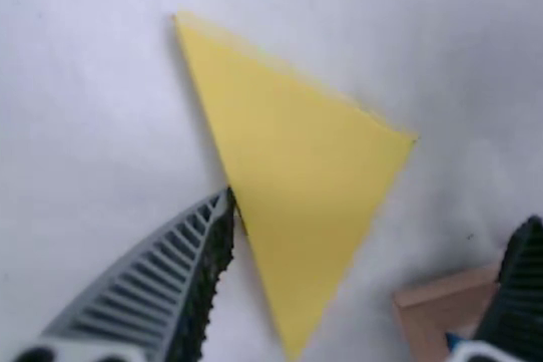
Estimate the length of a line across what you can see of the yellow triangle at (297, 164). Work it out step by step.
True size ≈ 4.8 cm
Edges: (232, 187), (397, 131)
Size in pixels = √((397 - 232)² + (187 - 131)²) = 174 px
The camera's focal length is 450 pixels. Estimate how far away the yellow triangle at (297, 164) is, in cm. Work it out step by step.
Depth = focal length × true size / size in pixels = 450 × 4.8 / 174 = 12.4 cm
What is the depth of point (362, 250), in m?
0.13
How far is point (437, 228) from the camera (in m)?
0.13
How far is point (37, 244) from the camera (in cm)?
13.6
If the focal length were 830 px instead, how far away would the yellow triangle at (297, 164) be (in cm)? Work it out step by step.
Depth = focal length × true size / size in pixels = 830 × 4.8 / 174 = 22.9 cm
